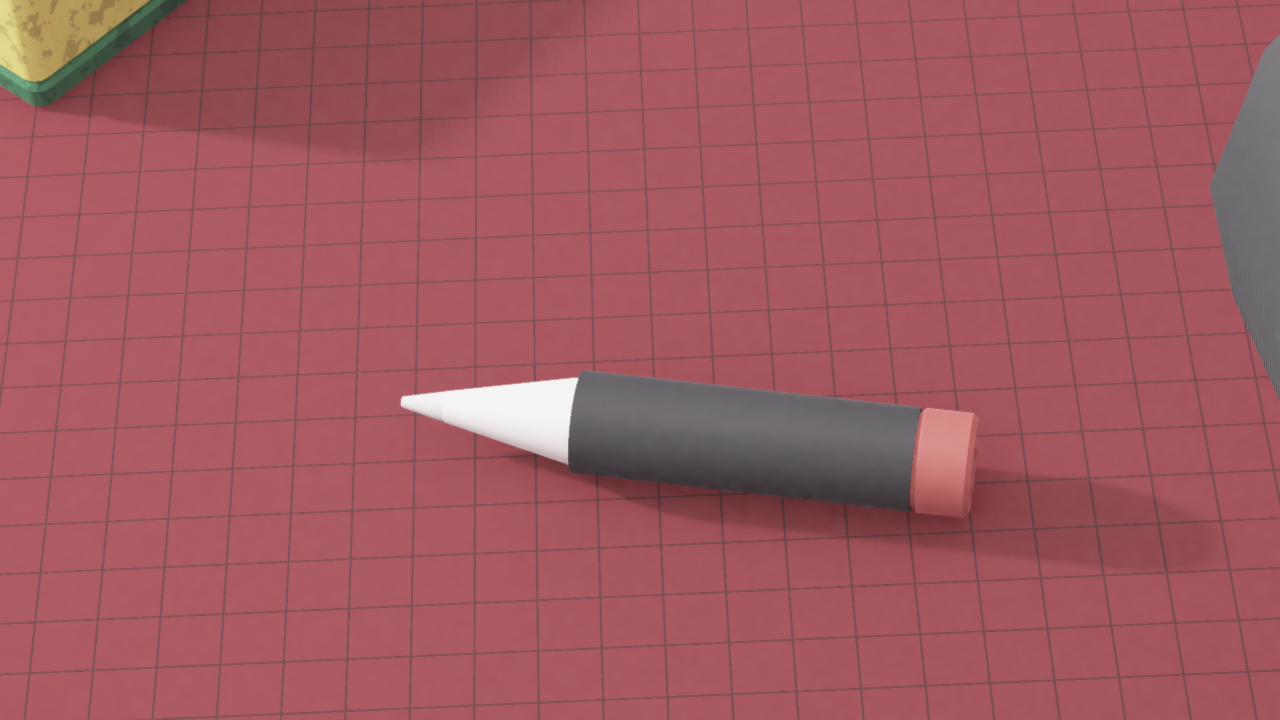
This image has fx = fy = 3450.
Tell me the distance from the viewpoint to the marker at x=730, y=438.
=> 608 mm
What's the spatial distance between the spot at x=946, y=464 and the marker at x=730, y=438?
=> 38 mm
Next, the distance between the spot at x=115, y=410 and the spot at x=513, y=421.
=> 78 mm
